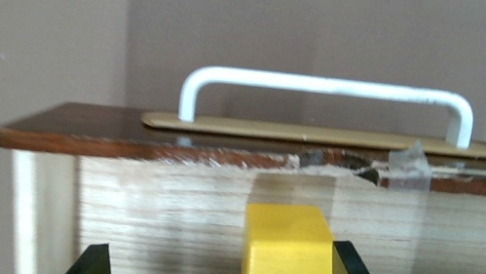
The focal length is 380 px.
Question: With depth held fixed, what translation aligns the gripper with the white bar handle @ (x=210, y=75)? Give it in cm.
Answer: 0.8 left, 7.4 up

Question: What distance is the yellow block @ (x=288, y=241) from the robot's fingertips? Give it in cm. Digits only.
Answer: 5.2

Question: Compute the distance along the gripper's forward axis from the finger tips to the white bar handle @ (x=210, y=75). Give it in cm. Digits only.
Answer: 4.5

